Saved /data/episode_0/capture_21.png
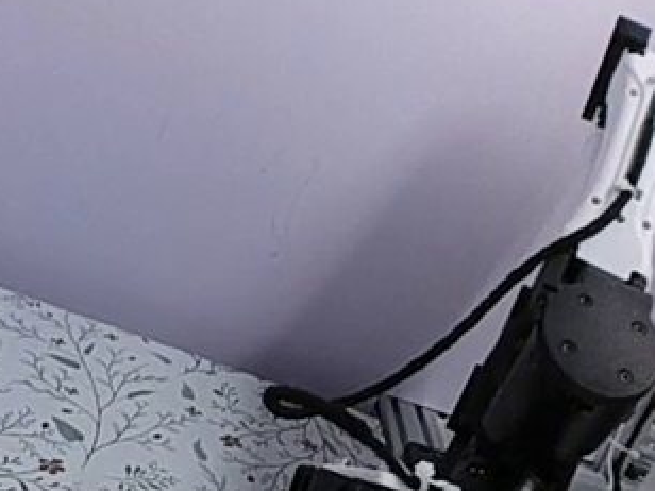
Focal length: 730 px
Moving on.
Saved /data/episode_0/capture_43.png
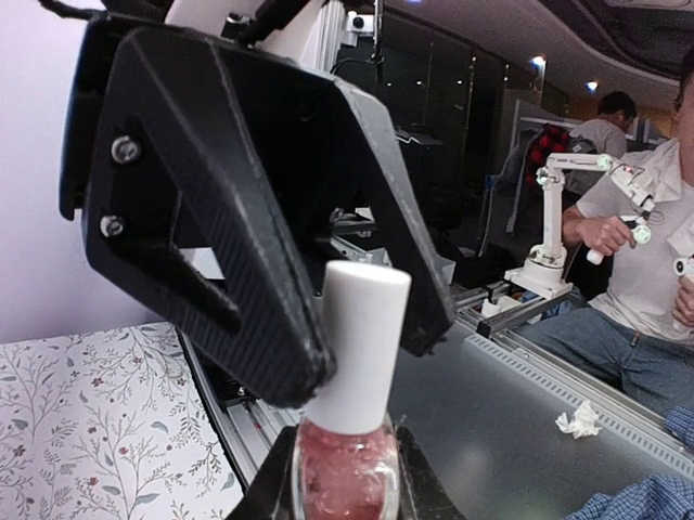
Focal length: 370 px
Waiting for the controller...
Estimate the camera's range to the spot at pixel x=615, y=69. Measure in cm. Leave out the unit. 334.7
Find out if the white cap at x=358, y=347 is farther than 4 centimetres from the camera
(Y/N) Y
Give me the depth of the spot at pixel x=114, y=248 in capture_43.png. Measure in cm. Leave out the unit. 8.3
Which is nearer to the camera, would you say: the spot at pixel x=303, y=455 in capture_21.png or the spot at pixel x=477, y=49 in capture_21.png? spot at pixel x=303, y=455 in capture_21.png
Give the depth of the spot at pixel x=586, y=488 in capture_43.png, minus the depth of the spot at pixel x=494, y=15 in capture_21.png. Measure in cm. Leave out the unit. -36.7
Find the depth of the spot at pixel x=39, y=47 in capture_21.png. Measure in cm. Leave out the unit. 67.2
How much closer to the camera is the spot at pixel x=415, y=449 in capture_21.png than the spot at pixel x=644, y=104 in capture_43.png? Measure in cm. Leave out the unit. 294.9
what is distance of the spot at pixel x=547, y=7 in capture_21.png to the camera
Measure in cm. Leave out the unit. 68.8
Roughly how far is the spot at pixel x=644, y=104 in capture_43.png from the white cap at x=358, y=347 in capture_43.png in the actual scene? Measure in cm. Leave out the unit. 584.3
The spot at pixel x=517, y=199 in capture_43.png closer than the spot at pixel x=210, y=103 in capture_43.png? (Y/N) N
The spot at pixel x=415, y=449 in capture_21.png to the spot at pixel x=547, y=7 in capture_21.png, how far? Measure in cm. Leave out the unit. 45.4
